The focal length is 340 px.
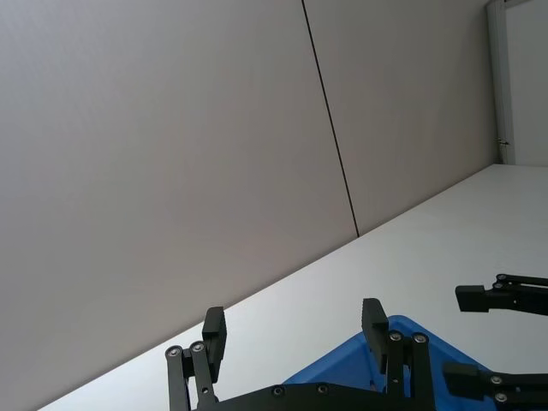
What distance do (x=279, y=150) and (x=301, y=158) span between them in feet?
0.148

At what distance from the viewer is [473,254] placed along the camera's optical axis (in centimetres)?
50.2

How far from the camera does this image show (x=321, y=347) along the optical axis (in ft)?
1.354

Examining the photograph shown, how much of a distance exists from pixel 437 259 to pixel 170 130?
44.1cm

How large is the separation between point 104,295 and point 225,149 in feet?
0.876

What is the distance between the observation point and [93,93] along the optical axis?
425mm

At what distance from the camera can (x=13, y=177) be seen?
1.302ft

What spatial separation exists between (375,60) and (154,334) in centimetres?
59.0

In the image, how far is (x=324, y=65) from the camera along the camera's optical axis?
1.862 feet

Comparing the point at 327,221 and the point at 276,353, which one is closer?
the point at 276,353

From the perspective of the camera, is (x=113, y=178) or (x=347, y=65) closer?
(x=113, y=178)

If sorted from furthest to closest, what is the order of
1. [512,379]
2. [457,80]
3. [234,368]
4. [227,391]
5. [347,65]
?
[457,80] > [347,65] > [234,368] > [227,391] > [512,379]

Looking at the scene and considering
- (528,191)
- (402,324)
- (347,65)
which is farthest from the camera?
(528,191)

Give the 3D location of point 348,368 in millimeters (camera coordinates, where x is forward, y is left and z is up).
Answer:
(300, -66, -151)

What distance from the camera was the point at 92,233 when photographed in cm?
44.3

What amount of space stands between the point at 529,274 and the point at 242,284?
40.5 cm

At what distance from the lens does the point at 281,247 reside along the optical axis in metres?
0.581

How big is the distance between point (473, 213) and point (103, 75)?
2.100ft

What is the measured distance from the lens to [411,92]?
25.84 inches

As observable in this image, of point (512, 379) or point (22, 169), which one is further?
point (22, 169)

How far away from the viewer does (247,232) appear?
0.547 m

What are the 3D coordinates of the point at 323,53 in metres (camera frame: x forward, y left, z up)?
(0.563, -0.080, 0.246)

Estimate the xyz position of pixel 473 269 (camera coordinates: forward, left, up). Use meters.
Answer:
(0.472, -0.280, -0.097)
